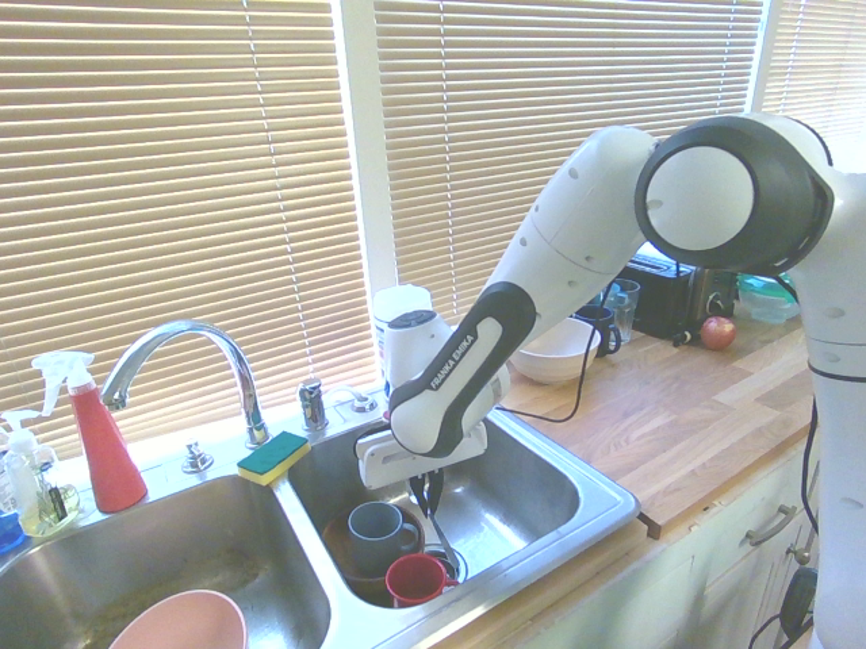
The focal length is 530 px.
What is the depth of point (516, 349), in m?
0.540
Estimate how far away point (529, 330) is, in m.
0.523
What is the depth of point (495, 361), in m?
0.536
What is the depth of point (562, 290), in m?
0.510
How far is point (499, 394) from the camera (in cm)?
68.0
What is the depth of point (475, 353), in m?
0.543
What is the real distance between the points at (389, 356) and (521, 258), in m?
0.267
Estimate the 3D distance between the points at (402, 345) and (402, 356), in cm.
1.5
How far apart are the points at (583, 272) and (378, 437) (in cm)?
40.8
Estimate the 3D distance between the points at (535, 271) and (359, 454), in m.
0.406
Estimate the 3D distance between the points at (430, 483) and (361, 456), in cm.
13.2
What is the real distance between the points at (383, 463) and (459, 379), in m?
0.273
